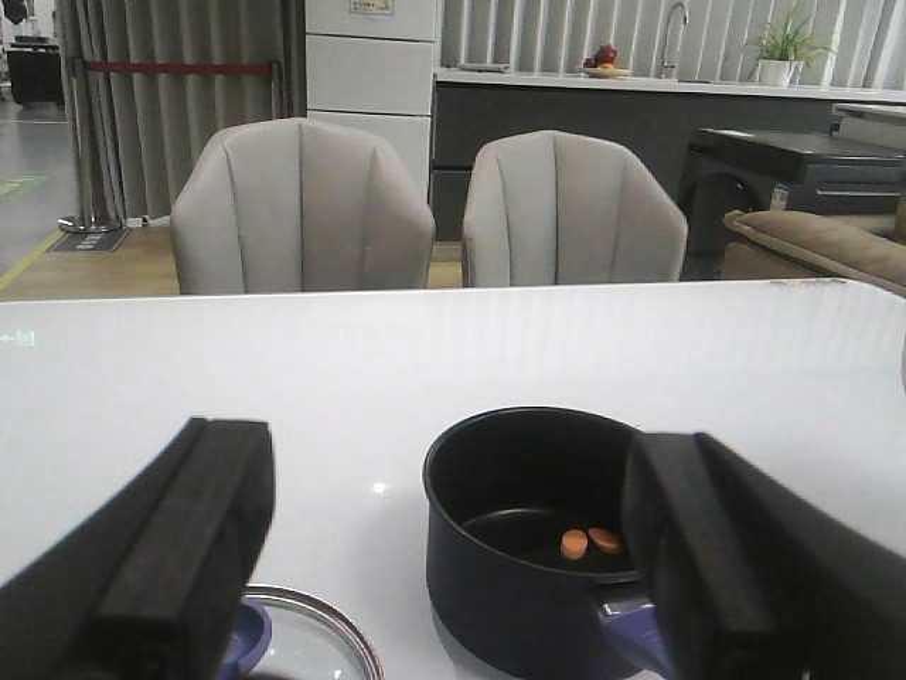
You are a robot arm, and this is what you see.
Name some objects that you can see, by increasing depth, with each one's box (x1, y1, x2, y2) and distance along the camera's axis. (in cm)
blue round object: [217, 598, 272, 680], 34.4 cm
beige upholstered chair: [171, 119, 435, 295], 136.8 cm
beige upholstered chair: [463, 130, 688, 288], 144.9 cm
brown cushion: [725, 211, 906, 296], 167.1 cm
brown cushion: [721, 242, 815, 280], 188.4 cm
black washing machine: [678, 129, 903, 280], 225.1 cm

